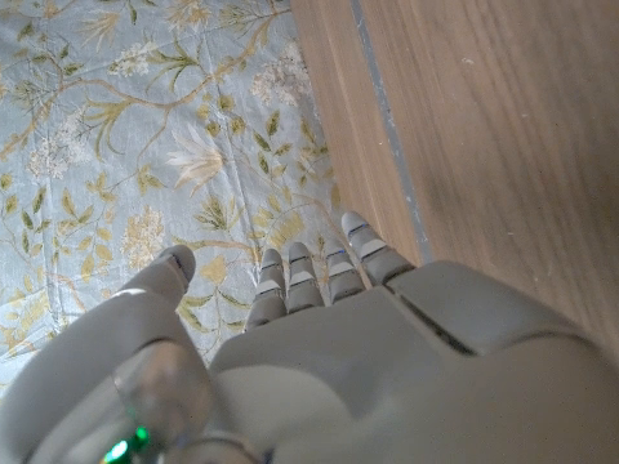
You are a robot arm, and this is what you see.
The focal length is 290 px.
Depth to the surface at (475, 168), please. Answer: 18.0 cm.
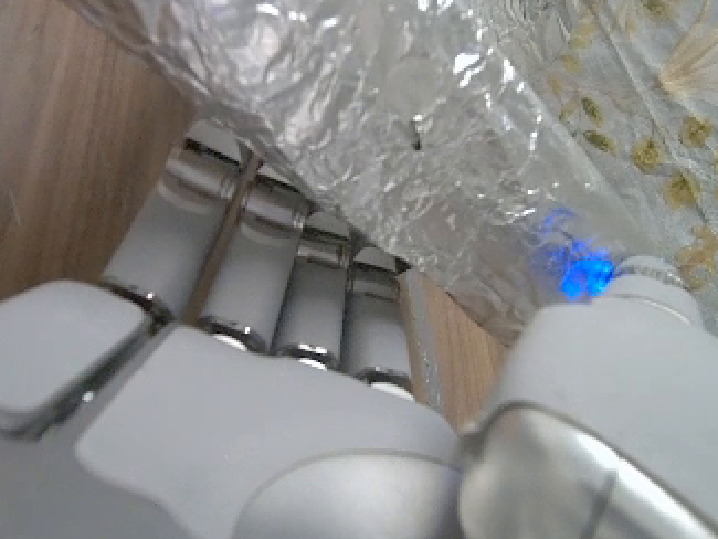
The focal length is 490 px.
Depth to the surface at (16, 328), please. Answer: 6.6 cm.
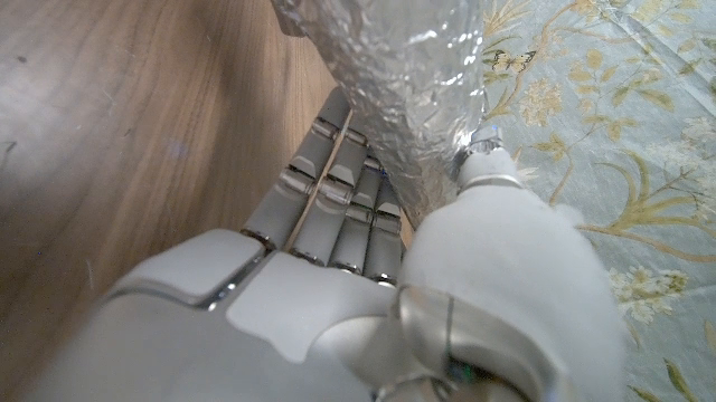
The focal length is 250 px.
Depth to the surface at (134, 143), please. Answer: 16.5 cm.
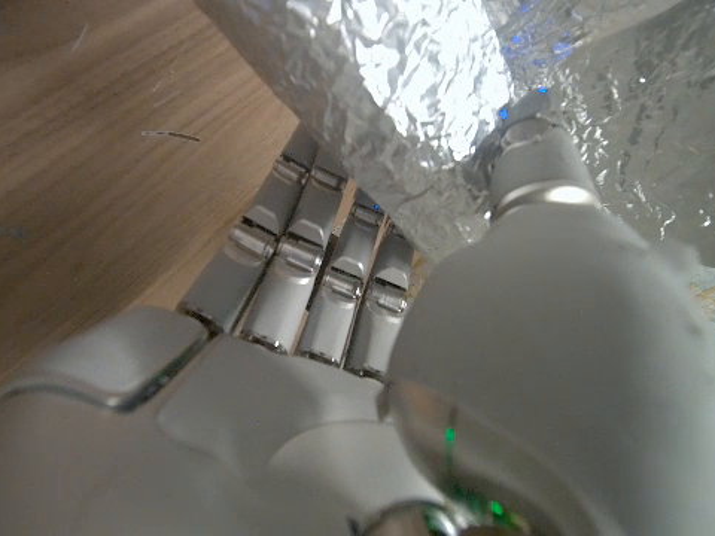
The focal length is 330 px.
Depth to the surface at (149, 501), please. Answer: 4.3 cm.
